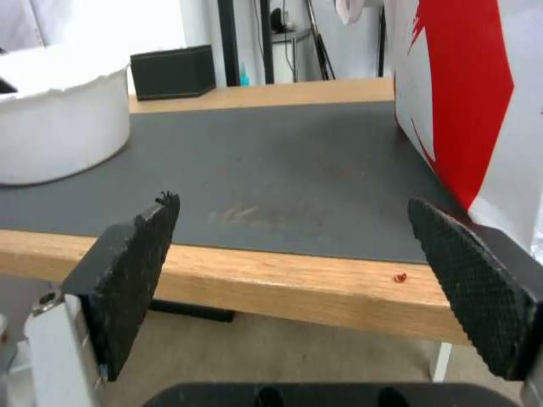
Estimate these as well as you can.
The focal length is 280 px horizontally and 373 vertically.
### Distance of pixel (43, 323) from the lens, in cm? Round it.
6

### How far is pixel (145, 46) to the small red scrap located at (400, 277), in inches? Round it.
37

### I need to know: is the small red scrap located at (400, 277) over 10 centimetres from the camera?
Yep

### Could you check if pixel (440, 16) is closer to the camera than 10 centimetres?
Nope

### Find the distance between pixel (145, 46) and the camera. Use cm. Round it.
88

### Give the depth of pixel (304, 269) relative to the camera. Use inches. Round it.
8

